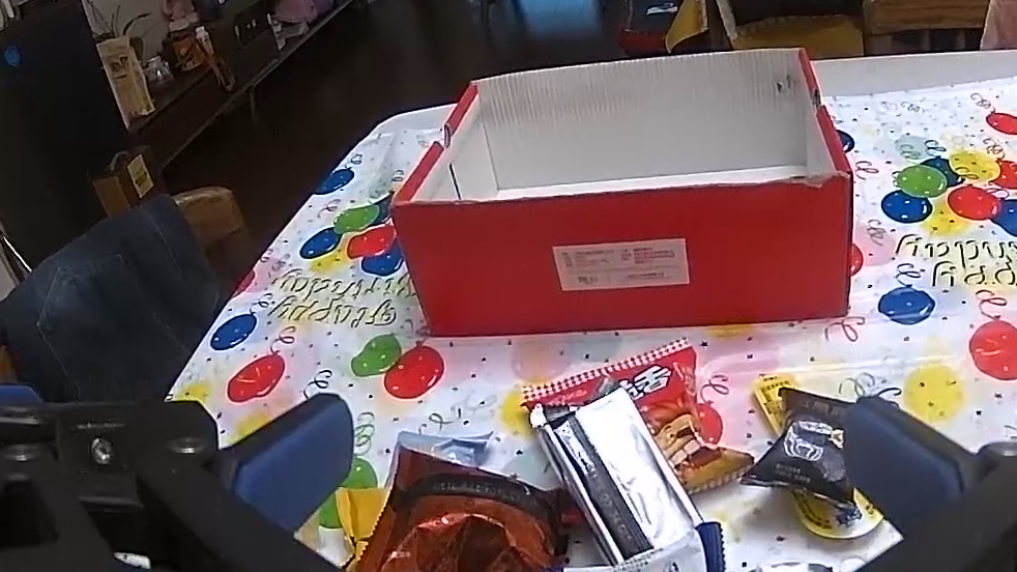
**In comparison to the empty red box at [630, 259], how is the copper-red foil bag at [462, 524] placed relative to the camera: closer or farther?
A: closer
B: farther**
A

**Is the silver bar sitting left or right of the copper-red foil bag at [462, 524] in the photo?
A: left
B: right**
B

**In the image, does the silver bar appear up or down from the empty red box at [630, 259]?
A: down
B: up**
A

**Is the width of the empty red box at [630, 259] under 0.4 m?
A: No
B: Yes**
B

